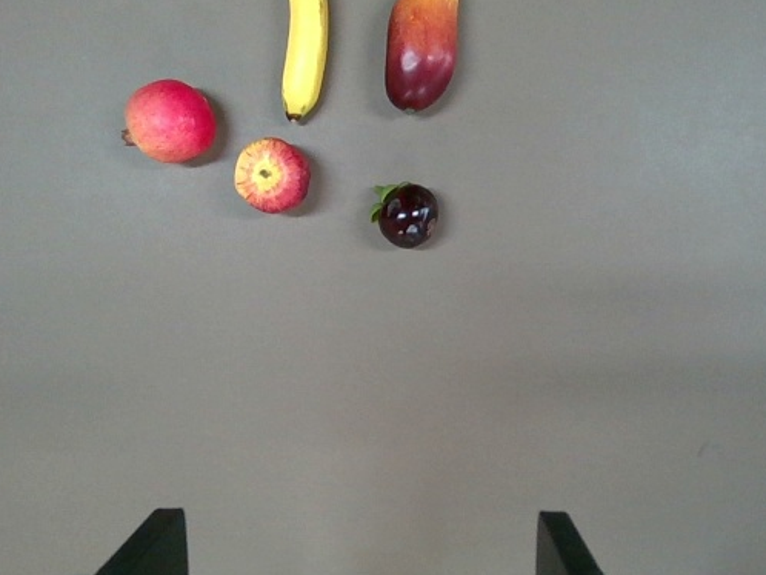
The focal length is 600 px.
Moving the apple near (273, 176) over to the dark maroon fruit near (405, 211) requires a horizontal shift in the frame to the right.
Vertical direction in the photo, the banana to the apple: down.
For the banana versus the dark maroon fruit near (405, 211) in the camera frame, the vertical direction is up.
